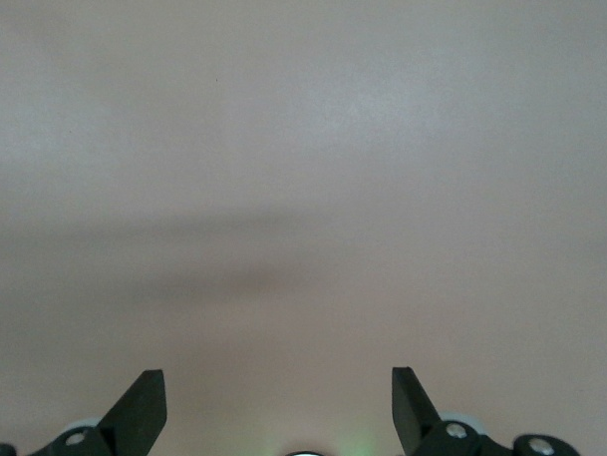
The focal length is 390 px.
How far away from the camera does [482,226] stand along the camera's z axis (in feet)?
2.056

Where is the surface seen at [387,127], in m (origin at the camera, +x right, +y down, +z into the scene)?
(0.130, -0.157, 0.601)

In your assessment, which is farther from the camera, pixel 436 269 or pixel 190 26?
pixel 436 269

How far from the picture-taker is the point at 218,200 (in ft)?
2.060

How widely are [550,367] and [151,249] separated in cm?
72.4

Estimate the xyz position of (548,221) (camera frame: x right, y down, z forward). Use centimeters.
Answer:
(39.9, -1.1, 62.2)

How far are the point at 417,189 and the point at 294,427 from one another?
480 mm

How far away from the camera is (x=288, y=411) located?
2.282 ft

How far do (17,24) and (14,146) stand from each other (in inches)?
7.16

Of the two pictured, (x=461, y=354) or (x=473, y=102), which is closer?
(x=473, y=102)

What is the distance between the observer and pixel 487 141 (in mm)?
602

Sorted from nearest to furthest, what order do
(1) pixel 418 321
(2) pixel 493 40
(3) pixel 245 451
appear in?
(2) pixel 493 40 → (1) pixel 418 321 → (3) pixel 245 451

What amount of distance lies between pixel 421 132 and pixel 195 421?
0.642m

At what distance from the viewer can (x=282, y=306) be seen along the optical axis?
660 mm

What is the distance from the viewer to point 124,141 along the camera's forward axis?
61.3cm

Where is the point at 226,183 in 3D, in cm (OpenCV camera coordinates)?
(-12.3, -7.2, 62.3)

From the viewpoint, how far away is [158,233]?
0.639 metres

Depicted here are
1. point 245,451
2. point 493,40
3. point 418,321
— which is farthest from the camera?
point 245,451

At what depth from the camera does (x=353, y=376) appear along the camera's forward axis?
681mm

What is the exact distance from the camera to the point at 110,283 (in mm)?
657

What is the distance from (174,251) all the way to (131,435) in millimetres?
549

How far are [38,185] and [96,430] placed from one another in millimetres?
657

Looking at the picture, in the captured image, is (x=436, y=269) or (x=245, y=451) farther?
(x=245, y=451)
